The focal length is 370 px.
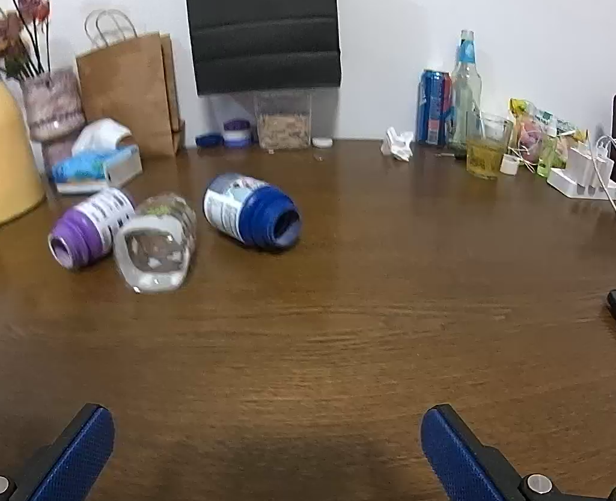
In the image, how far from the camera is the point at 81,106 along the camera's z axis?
0.64m

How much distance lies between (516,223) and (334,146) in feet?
1.25

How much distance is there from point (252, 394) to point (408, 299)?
0.15m

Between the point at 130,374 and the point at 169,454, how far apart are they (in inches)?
2.93

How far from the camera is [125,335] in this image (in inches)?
10.23

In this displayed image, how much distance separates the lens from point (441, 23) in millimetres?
628

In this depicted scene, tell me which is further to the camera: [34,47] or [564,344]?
[34,47]

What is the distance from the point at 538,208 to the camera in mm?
490

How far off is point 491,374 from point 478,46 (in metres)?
0.71

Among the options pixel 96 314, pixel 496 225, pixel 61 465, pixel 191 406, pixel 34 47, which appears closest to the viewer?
pixel 61 465

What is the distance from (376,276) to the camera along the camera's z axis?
12.97 inches

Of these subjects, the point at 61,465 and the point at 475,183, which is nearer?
the point at 61,465

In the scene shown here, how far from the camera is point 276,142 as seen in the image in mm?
670

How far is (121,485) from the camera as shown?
156 millimetres

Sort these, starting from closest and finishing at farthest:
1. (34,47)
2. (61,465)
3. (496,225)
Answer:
(61,465) → (496,225) → (34,47)

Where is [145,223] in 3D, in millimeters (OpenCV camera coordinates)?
(-135, -25, 290)

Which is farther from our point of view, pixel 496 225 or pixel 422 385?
pixel 496 225

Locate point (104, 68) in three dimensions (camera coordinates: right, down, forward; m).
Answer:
(-0.394, -0.384, 0.603)

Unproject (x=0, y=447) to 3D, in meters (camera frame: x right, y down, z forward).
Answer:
(-0.207, 0.128, 0.158)

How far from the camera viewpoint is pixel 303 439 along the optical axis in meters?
0.19

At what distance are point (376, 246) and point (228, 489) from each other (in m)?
0.27

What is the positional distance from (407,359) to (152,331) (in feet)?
0.64

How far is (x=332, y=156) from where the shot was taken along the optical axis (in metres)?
0.64
